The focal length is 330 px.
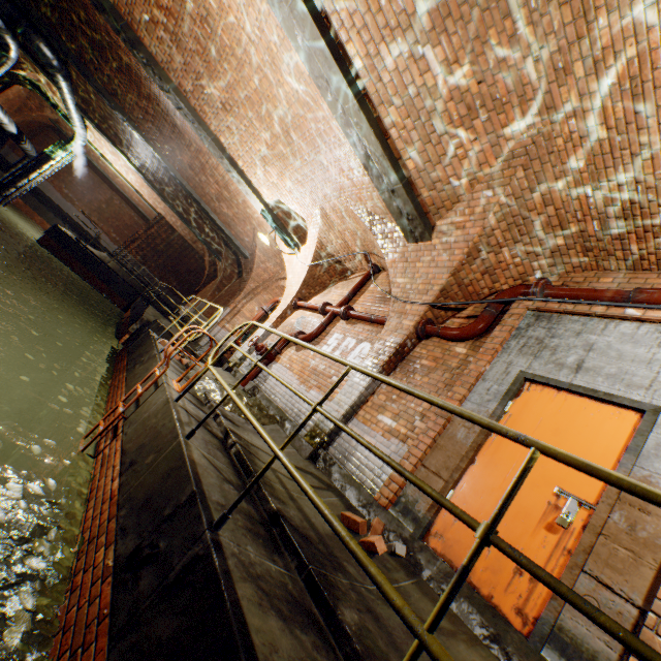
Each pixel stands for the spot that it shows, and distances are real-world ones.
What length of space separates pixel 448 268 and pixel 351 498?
3600 mm

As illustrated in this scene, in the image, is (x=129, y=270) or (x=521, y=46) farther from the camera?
(x=129, y=270)

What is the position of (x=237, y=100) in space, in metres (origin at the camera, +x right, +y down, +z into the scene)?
(-1.95, -4.78, 6.88)

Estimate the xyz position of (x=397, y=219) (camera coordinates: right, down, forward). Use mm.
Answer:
(1127, -1879, 5594)

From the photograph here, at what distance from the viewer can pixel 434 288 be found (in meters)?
5.35

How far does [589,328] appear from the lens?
3.81 m

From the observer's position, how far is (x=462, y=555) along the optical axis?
9.95 feet

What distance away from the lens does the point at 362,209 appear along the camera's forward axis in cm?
669

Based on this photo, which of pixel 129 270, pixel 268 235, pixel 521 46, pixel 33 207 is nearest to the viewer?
pixel 521 46

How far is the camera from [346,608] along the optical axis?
6.87 feet

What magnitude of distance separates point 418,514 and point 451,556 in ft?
1.59

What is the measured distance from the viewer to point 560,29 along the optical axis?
2.93 m

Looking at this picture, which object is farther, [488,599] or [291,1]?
[291,1]

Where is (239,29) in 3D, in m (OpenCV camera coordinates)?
(-1.49, -4.92, 5.40)

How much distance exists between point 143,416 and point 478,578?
151 inches

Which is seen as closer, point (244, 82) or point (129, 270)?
point (244, 82)

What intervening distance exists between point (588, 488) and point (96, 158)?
95.6 ft

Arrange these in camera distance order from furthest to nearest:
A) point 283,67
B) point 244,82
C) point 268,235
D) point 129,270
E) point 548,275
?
point 129,270
point 268,235
point 244,82
point 283,67
point 548,275

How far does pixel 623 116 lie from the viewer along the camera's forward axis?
10.1 feet

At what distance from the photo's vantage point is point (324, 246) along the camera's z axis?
28.7ft

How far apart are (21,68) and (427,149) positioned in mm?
22436

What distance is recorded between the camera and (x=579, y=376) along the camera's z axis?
3500mm

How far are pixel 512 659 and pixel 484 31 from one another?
5.41 m
